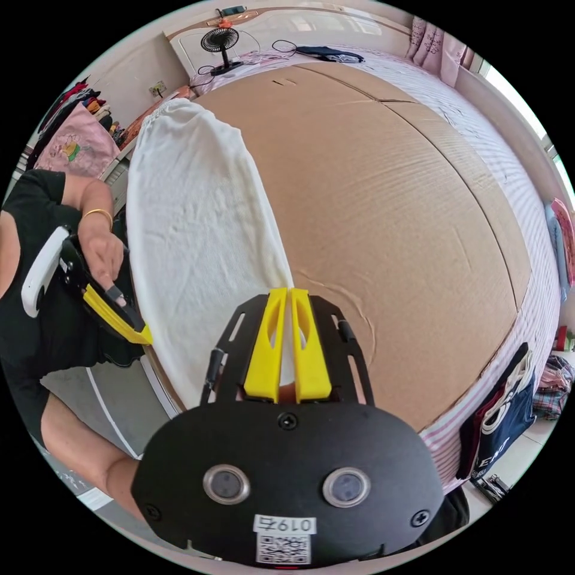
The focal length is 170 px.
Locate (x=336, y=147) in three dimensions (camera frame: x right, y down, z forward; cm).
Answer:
(10.9, -33.3, 29.5)

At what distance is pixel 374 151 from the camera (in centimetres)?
28.6

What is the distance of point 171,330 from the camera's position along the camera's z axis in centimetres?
30.2

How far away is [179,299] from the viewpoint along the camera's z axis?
0.31 meters

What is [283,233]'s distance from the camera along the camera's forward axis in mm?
291

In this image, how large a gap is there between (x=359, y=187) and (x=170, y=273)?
431mm

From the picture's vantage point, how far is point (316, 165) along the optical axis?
296 mm

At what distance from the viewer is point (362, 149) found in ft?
0.95

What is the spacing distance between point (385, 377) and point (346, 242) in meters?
0.25

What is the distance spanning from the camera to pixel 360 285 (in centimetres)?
27.2

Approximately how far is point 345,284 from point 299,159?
0.936ft

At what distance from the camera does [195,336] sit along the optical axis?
0.29 m

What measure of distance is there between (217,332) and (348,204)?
33.9cm

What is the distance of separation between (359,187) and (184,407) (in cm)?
59.5

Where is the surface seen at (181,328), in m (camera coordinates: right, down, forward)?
(-0.219, 0.071, 0.300)

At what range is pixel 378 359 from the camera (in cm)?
26.0

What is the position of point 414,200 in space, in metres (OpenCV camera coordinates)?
(0.266, -0.195, 0.269)

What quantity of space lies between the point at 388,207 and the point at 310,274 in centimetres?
20.8
